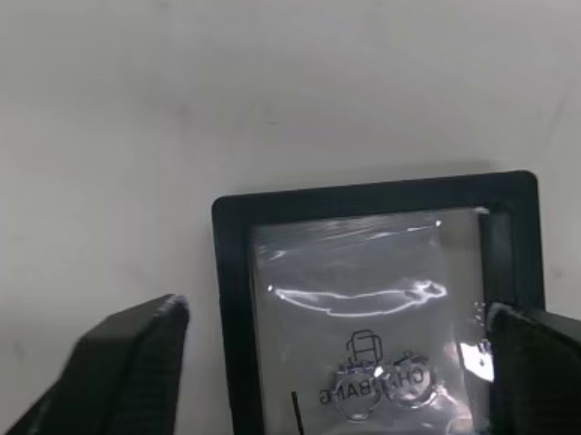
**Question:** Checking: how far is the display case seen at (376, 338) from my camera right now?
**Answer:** About 12.3 cm

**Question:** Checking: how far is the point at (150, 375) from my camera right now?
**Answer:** About 7.7 cm

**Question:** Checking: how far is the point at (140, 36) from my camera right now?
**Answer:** About 13.2 cm

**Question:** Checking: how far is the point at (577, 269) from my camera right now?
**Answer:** About 13.5 cm

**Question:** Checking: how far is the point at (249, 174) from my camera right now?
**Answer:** About 13.2 cm

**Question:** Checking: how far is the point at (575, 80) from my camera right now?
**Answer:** About 13.5 cm

